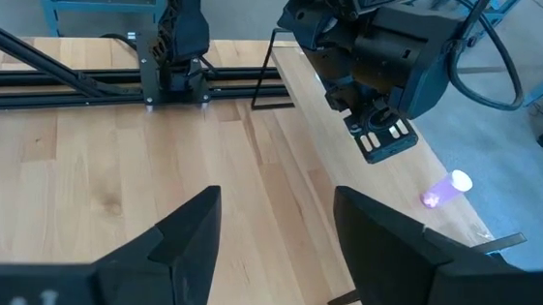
Input: how far do the fingers have to go forward to get to the white cap
Output: about 24.6 centimetres
Input: Quick one: lateral offset from the jaws to the white cap?
Output: right: 25.9 centimetres
